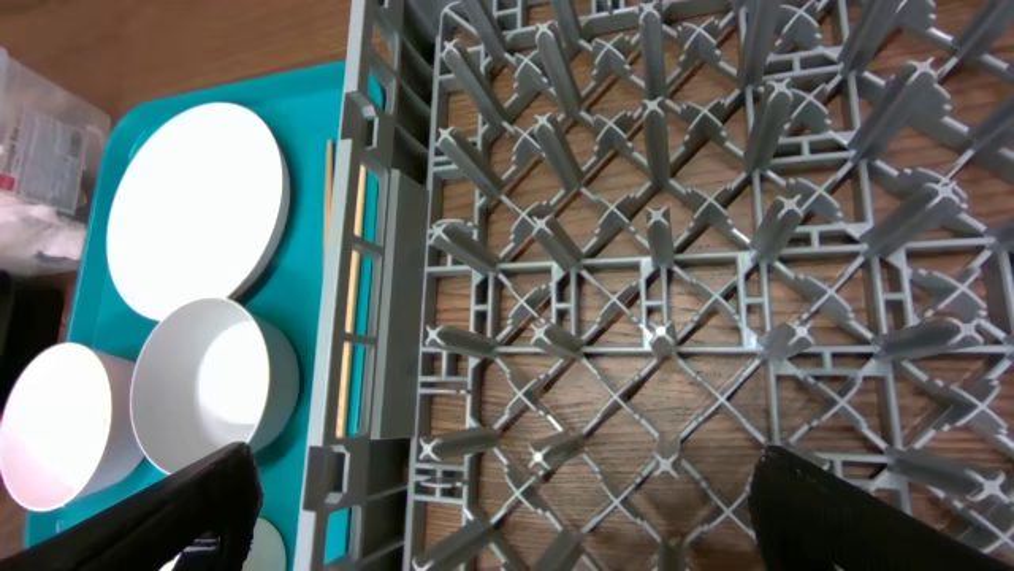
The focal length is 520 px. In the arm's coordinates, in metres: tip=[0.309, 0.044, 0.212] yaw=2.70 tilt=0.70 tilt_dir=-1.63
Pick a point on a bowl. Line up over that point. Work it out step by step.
Bowl: pixel (216, 371)
Going straight down, the gripper lands at: (615, 420)
Gap right in the image ≈ -0.298 m
Gap up in the image ≈ 0.029 m
Image right, in the arm's axes = (cos(yaw), sin(yaw)) = (cos(2.70), sin(2.70)) = (-0.904, 0.427)
Image up, in the arm's axes = (-sin(yaw), cos(yaw)) = (-0.427, -0.904)
Move = gap right · image right + gap up · image up = -0.298 · (-0.904, 0.427) + 0.029 · (-0.427, -0.904) = (0.257, -0.153) m
Target = tip + move = (0.309, 0.044) + (0.257, -0.153) = (0.566, -0.109) m
Length of the move = √(0.257² + (-0.153)²) = 0.299 m
Lined up already (within 0.02 m)? 0.299 ≥ 0.02, so no
